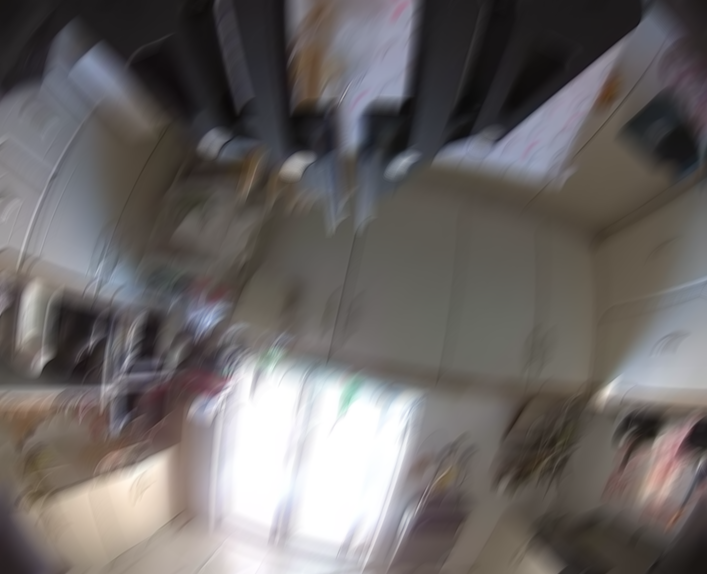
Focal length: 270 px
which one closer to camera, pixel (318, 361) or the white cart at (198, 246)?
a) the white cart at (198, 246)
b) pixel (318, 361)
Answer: a
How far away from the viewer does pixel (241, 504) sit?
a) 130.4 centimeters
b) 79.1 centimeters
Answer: a
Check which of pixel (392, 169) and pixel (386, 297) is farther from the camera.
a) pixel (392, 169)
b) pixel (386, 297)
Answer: b
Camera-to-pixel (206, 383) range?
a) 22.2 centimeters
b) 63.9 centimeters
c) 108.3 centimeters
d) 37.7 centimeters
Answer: c
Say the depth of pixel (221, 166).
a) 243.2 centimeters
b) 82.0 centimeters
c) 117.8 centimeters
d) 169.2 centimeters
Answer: b
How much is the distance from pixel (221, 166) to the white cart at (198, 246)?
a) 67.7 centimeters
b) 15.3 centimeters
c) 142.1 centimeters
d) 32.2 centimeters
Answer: d
